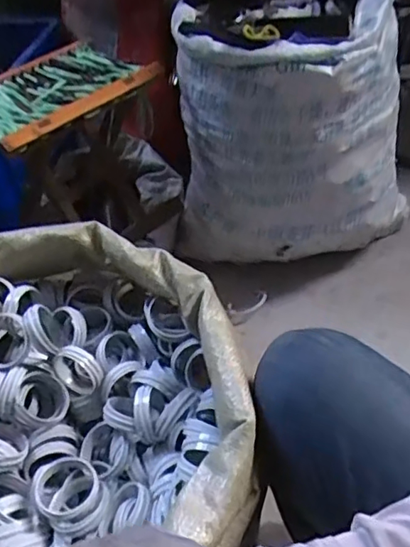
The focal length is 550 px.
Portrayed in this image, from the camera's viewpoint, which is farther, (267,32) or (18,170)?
(18,170)

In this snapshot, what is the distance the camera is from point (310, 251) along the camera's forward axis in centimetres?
113.1

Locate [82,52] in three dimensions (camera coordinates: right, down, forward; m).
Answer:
(-0.236, -0.426, 1.056)

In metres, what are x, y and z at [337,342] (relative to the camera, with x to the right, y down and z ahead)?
(0.118, 0.061, 0.488)

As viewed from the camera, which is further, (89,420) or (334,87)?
(334,87)

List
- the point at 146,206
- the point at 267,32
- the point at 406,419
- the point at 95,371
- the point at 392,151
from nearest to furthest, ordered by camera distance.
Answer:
the point at 406,419 → the point at 95,371 → the point at 267,32 → the point at 392,151 → the point at 146,206

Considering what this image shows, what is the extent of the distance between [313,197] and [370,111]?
0.587 feet

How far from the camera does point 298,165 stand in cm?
96.1

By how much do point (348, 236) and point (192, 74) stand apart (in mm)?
441

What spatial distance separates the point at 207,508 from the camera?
17.21 inches

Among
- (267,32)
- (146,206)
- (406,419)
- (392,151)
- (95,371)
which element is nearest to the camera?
(406,419)

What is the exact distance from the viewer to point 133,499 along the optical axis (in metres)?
0.543

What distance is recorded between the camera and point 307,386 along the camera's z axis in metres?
0.455

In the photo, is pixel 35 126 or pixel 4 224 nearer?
pixel 35 126

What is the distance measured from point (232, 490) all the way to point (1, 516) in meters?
0.234

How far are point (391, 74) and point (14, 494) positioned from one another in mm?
845

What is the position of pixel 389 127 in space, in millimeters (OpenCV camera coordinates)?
(345, -272, 1012)

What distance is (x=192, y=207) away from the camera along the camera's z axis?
3.823 ft

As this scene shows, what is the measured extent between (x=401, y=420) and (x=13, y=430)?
39.5 centimetres

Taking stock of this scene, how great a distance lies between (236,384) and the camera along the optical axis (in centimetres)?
49.0

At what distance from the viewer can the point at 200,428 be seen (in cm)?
52.5

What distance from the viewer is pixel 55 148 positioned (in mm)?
1093

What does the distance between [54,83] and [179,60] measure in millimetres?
229
